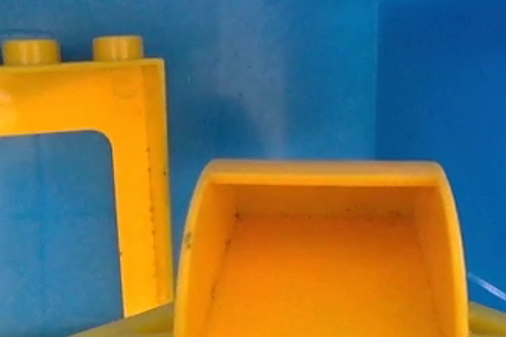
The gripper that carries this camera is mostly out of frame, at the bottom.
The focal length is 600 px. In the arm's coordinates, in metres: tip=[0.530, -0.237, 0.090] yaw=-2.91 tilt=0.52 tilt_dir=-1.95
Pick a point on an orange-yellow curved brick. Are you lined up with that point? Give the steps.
Orange-yellow curved brick: pixel (319, 305)
Going straight down, the gripper lands at: (319, 331)
Error right in the picture: about -0.005 m
Error up in the picture: about 0.012 m
Picture right, in the arm's axes = (cos(yaw), sin(yaw)) = (cos(-2.91), sin(-2.91)) = (-0.973, -0.230)
Picture up, in the arm's axes = (-sin(yaw), cos(yaw)) = (0.230, -0.973)
Move = error right * picture right + error up * picture up = -0.005 * (-0.973, -0.230) + 0.012 * (0.230, -0.973) = (0.008, -0.011) m
New position = tip + move = (0.530, -0.237) + (0.008, -0.011) = (0.538, -0.248) m
Length of the move = sqrt(0.008^2 + (-0.011)^2) = 0.014 m
Lined up (within 0.02 m)? 0.014 < 0.02, so yes
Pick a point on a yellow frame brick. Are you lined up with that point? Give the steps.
Yellow frame brick: pixel (17, 123)
Going straight down, the gripper lands at: (319, 331)
Error right in the picture: about -0.051 m
Error up in the picture: about 0.031 m
Picture right, in the arm's axes = (cos(yaw), sin(yaw)) = (cos(-2.91), sin(-2.91)) = (-0.973, -0.230)
Picture up, in the arm's axes = (-sin(yaw), cos(yaw)) = (0.230, -0.973)
Move = error right * picture right + error up * picture up = -0.051 * (-0.973, -0.230) + 0.031 * (0.230, -0.973) = (0.057, -0.018) m
New position = tip + move = (0.530, -0.237) + (0.057, -0.018) = (0.587, -0.255) m
Length of the move = sqrt(0.057^2 + (-0.018)^2) = 0.060 m
Lined up (within 0.02 m)? 0.060 >= 0.02, so no
